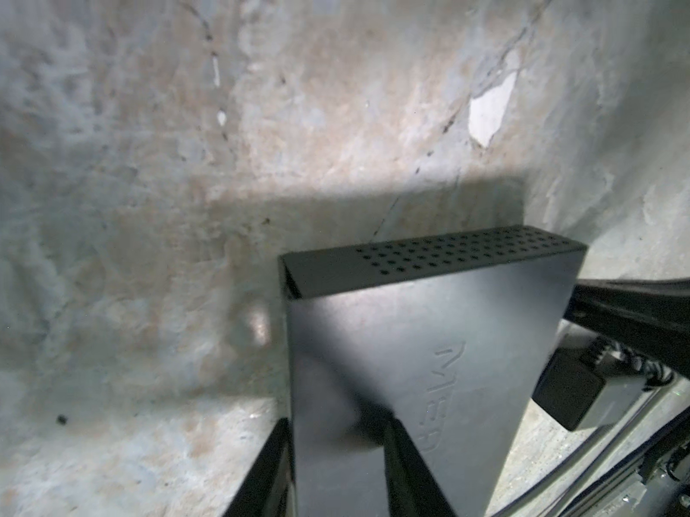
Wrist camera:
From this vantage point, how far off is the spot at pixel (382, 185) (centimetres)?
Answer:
8.9 centimetres
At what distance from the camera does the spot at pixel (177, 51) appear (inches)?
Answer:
2.3 inches
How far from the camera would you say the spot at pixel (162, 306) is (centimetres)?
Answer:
7.5 centimetres
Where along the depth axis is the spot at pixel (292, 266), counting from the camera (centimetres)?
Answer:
7.8 centimetres
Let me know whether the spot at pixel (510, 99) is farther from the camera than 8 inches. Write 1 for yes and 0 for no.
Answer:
0
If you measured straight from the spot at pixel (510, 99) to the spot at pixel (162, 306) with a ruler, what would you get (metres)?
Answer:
0.119 metres
